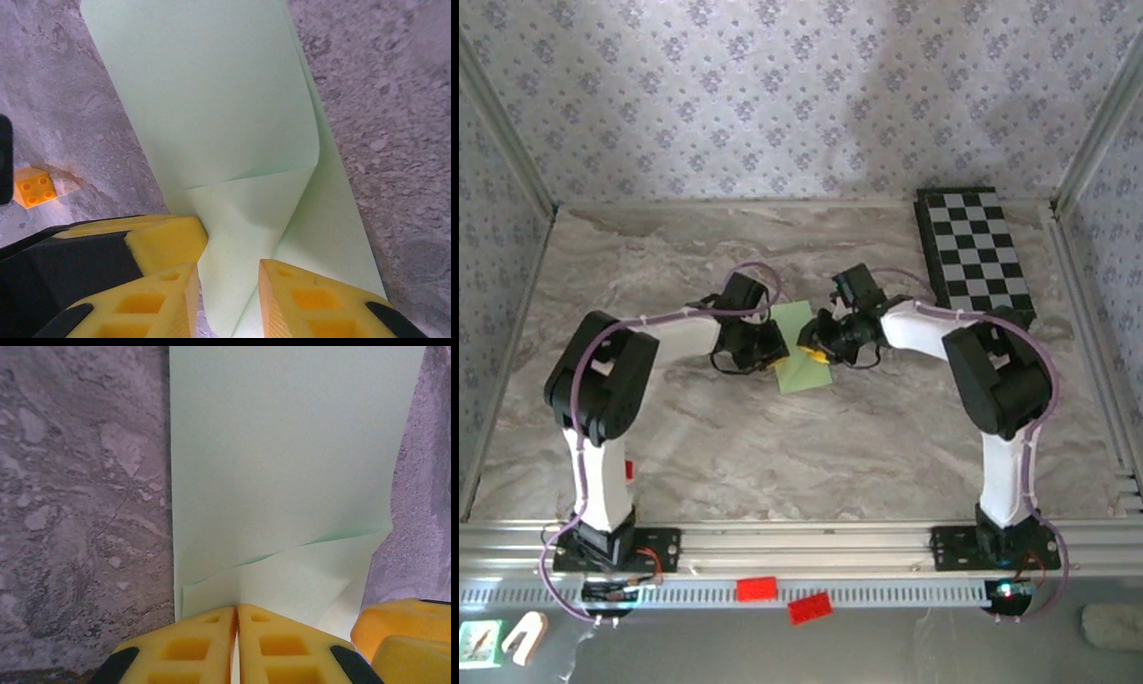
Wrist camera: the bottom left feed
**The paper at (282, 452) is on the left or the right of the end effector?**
Right, no doubt.

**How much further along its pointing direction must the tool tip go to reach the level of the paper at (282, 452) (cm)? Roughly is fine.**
The paper at (282, 452): 1 cm.

